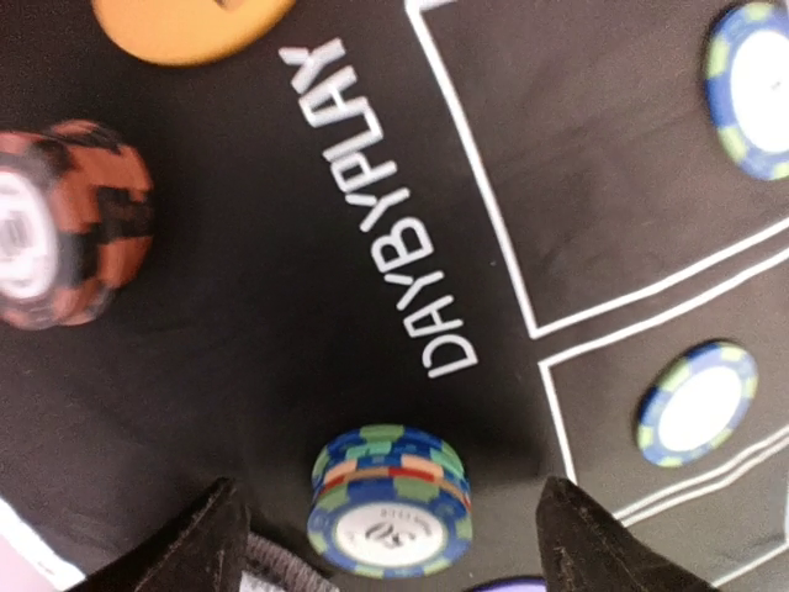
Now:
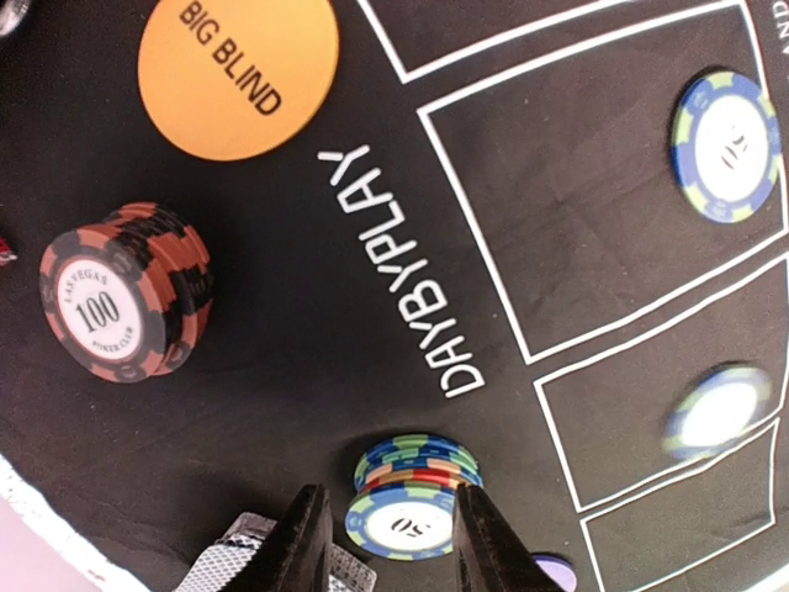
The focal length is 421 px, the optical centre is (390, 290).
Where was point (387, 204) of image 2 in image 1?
[362, 113]
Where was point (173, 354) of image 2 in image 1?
[91, 296]
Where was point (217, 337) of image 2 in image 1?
[153, 287]
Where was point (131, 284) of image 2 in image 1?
[44, 198]
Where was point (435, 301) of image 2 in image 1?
[419, 247]
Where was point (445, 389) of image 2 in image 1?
[428, 366]
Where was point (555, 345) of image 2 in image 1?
[568, 315]
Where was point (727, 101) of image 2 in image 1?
[766, 35]
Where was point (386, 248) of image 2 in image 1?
[358, 171]
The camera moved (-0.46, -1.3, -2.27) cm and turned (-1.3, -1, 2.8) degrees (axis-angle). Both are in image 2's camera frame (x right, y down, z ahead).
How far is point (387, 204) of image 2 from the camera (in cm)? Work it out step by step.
Same point in image 1: (362, 113)
Lens distortion: too large to triangulate
Estimated depth: about 9.3 cm
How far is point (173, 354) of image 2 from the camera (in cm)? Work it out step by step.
Same point in image 1: (91, 296)
Lens distortion: too large to triangulate
Estimated depth: about 9.1 cm
